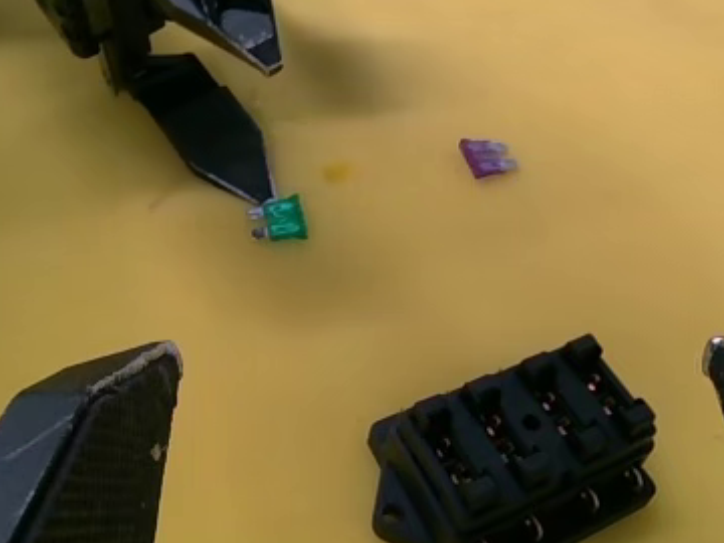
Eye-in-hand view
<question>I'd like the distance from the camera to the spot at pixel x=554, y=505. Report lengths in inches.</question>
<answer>Estimated at 7.8 in.</answer>
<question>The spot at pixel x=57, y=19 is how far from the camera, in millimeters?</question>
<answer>That's 264 mm.</answer>
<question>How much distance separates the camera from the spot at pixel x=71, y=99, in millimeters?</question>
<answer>Roughly 302 mm.</answer>
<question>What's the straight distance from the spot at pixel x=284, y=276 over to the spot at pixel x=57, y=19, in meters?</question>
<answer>Best guess: 0.112 m.</answer>
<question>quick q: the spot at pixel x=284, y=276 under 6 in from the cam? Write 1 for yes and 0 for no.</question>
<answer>0</answer>
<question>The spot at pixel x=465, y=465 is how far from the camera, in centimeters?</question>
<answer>It's 19.3 cm away.</answer>
